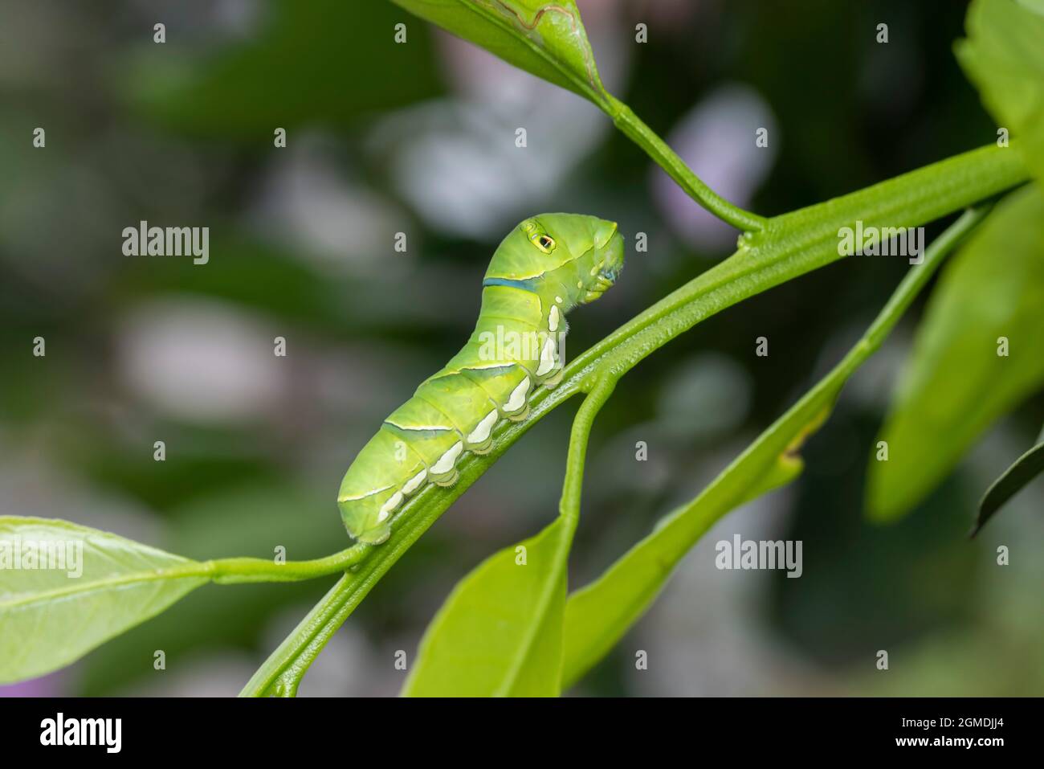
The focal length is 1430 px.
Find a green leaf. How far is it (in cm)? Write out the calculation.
Location: (729, 489)
Endpoints: (562, 677), (984, 209)
Size in the image = √((984 − 562)² + (677 − 209)²) = 630 px
True size ≈ 5.9 cm
Depth = focal length × true size ÷ size in the image = 1430 × 5.9 ÷ 630 = 13.4 cm
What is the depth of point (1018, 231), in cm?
12.8
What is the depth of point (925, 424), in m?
0.141
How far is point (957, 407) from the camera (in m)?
0.143
